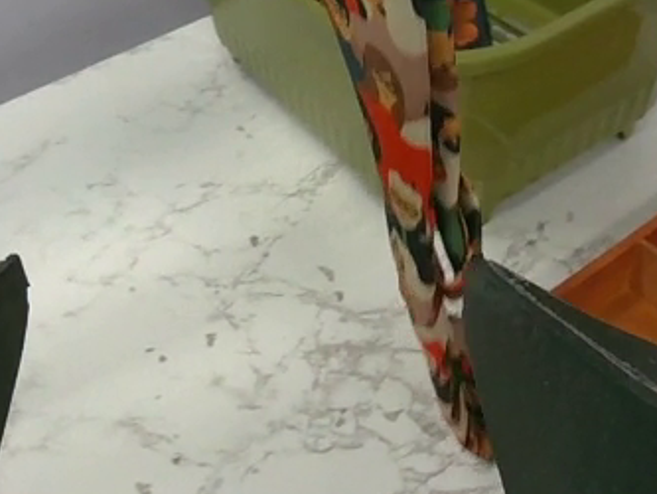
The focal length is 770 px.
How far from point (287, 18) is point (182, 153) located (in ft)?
0.558

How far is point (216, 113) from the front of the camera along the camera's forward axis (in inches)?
25.83

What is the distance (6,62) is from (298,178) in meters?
0.348

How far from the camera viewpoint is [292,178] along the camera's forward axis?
1.962 ft

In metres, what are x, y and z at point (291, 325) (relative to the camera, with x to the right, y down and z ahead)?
(-0.026, 0.050, 0.512)

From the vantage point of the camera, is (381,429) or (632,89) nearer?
(381,429)

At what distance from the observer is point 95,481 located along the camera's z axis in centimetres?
45.4

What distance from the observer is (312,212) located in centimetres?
57.4

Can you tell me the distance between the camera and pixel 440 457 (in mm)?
449

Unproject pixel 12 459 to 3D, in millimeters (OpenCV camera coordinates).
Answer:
(-193, 130, 466)

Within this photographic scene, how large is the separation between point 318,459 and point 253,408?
5.2 cm

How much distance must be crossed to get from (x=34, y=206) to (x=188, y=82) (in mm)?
182

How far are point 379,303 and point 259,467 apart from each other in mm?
133

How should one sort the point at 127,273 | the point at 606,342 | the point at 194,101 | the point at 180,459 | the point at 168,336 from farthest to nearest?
the point at 194,101 > the point at 127,273 > the point at 168,336 > the point at 180,459 > the point at 606,342

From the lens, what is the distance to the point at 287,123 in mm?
640

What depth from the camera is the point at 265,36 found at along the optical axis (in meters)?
0.571

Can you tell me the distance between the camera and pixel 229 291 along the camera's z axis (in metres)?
0.534

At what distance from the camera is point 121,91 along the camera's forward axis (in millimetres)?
690

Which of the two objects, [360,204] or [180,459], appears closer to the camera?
[180,459]

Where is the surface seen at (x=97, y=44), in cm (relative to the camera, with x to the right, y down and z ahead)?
(-24.0, -21.0, 76.7)

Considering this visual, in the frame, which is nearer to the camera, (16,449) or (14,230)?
(16,449)

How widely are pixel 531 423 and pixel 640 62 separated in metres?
0.446

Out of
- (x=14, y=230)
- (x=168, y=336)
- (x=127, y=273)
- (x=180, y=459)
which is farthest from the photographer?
(x=14, y=230)
